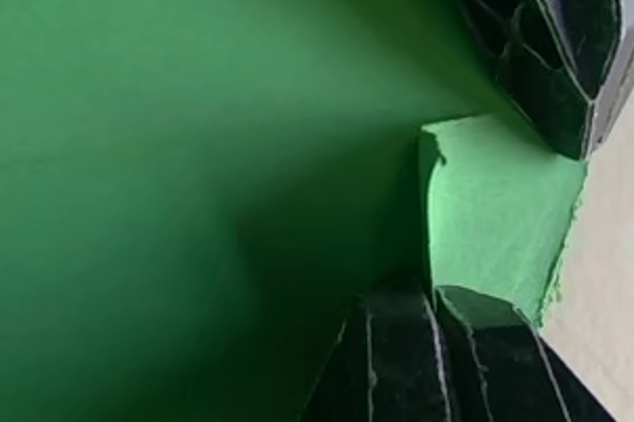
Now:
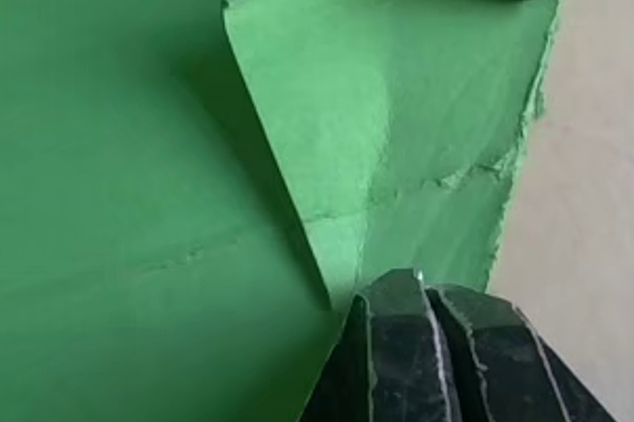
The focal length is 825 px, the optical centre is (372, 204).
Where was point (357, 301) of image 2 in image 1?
on the gripper
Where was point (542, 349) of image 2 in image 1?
on the gripper
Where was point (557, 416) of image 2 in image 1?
on the gripper
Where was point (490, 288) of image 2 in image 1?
out of view
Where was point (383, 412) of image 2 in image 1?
on the gripper
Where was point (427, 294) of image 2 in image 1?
on the gripper
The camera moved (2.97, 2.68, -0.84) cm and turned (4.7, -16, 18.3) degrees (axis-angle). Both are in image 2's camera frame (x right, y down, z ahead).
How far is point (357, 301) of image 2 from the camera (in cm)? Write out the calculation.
Match in image 1: it moves with the camera, so can't triangulate
Depth ≈ 8.5 cm
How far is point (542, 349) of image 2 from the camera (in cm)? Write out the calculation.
Match in image 1: it moves with the camera, so can't triangulate
Depth ≈ 7.7 cm
